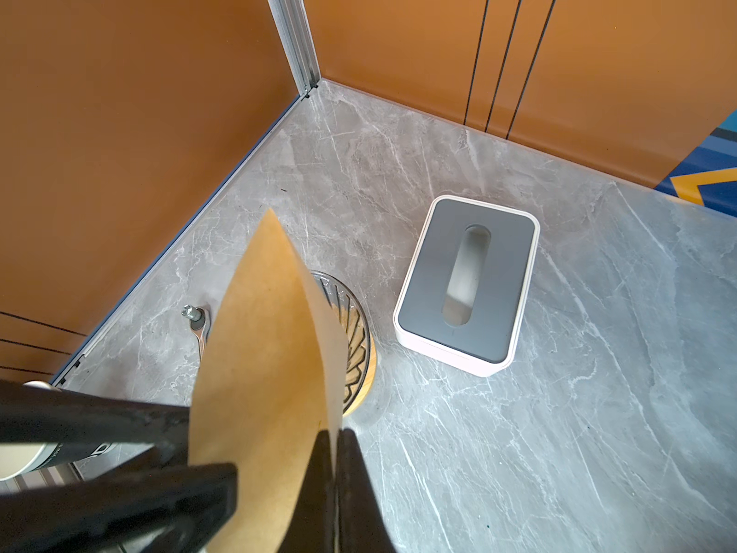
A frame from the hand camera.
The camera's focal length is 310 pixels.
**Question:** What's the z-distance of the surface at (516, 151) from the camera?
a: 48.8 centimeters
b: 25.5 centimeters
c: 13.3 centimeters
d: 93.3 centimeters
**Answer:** a

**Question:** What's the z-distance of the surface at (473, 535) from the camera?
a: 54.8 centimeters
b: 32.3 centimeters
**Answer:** b

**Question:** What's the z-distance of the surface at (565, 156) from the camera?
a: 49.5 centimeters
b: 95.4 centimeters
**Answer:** a

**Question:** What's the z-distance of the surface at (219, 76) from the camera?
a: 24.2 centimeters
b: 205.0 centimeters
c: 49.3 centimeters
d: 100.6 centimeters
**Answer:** c

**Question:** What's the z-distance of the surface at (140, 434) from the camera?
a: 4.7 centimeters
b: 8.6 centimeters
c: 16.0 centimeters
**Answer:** b

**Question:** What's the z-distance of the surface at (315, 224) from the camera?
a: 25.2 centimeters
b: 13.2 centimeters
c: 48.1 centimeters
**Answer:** c

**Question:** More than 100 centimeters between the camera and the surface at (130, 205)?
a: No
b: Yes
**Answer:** a

